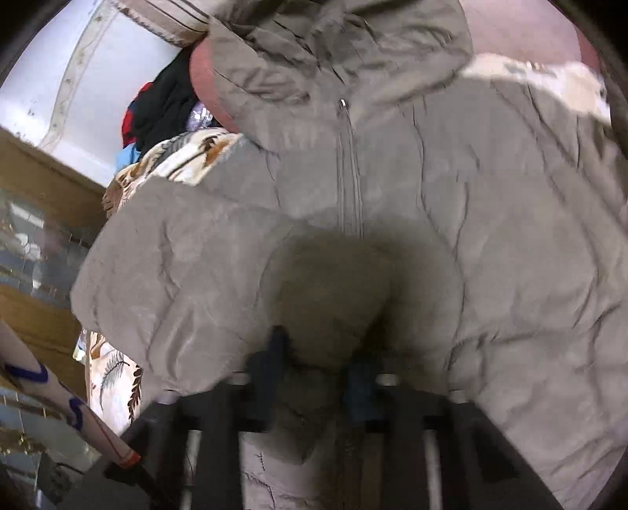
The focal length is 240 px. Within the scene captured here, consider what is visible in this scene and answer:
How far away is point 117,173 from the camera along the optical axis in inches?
21.04

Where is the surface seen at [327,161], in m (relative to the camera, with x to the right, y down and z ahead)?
(0.013, -0.085, 0.175)

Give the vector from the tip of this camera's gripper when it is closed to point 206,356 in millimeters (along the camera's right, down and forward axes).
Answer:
(-66, 17, 4)

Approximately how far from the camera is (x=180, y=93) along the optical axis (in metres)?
0.371

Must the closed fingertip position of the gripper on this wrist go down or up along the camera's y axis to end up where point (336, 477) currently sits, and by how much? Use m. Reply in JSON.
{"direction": "down", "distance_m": 0.077}

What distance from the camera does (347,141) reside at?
0.567 feet

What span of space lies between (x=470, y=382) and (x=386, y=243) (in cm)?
8.9

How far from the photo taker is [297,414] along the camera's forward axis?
10.0cm

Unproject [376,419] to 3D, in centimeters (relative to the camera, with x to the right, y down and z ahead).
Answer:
(2.2, 4.9, 6.7)

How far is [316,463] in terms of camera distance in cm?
10.3

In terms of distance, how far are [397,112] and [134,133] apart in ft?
2.452

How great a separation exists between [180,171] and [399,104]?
1.272 feet

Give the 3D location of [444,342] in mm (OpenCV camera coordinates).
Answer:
(65, 35, 101)

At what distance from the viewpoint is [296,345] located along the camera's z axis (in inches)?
4.22

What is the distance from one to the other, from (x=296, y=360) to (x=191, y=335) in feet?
0.264

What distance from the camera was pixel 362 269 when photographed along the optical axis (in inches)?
4.51

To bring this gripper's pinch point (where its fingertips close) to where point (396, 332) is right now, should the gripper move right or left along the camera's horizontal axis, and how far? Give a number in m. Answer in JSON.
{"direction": "right", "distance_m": 0.043}

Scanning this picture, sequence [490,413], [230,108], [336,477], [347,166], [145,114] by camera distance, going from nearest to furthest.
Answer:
[490,413] → [336,477] → [347,166] → [230,108] → [145,114]

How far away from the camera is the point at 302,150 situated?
0.191 metres

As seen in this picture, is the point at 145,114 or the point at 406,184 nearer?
the point at 406,184

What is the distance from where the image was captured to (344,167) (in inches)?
6.53

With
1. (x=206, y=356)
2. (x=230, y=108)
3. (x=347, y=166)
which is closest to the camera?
(x=206, y=356)

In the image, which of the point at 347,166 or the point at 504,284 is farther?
the point at 347,166

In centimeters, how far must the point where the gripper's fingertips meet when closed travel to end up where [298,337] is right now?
2.3

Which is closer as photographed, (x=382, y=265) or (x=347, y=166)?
(x=382, y=265)

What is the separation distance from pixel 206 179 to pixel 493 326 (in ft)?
1.041

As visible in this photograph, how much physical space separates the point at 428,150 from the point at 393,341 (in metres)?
0.126
